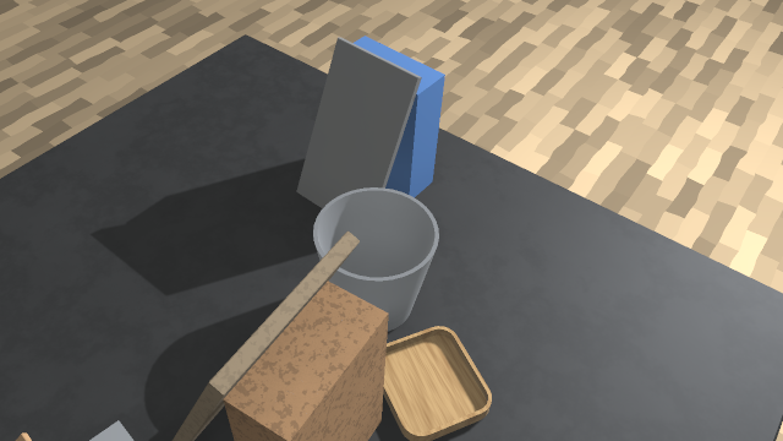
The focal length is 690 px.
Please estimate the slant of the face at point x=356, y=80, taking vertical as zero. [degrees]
24
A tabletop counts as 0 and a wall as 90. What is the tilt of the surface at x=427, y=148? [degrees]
90
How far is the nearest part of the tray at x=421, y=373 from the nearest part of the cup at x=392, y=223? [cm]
1.4
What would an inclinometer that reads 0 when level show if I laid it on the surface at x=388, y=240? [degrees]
80
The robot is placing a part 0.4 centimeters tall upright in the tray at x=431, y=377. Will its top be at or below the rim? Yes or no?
yes
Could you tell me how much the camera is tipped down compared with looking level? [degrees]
47
